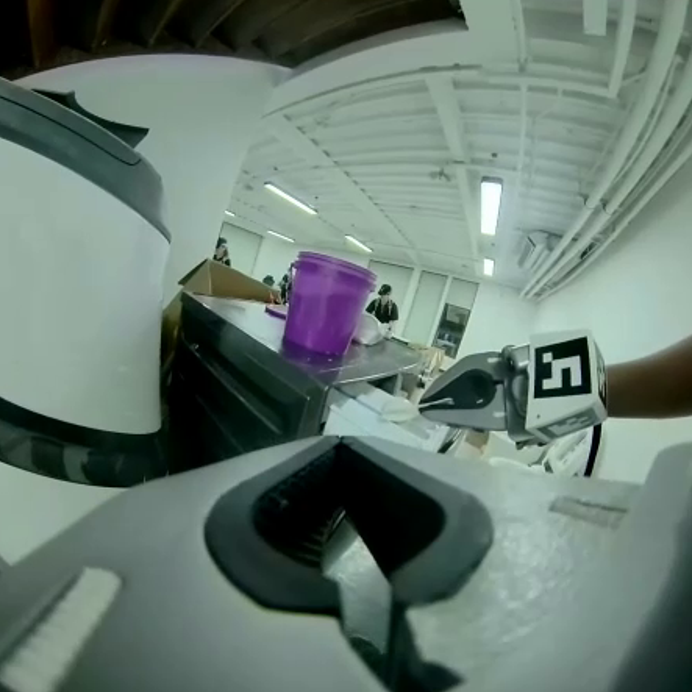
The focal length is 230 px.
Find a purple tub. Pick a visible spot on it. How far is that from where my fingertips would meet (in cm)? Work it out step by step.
Where the fingertips would meet: at (351, 427), depth ≈ 11.0 cm
Purple tub: at (327, 305), depth ≈ 40.6 cm
Forward = object depth - fingertip depth = 40.6 - 11.0 = 29.6 cm
Right of the fingertips ≈ -2.2 cm
Down from the fingertips ≈ -7.7 cm
Straight-line distance = √(forward² + right² + down²) = √(29.6² + (-2.2)² + (-7.7)²) = 30.7 cm
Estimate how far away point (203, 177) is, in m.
1.226
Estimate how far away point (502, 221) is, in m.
2.578
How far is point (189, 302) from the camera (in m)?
0.528
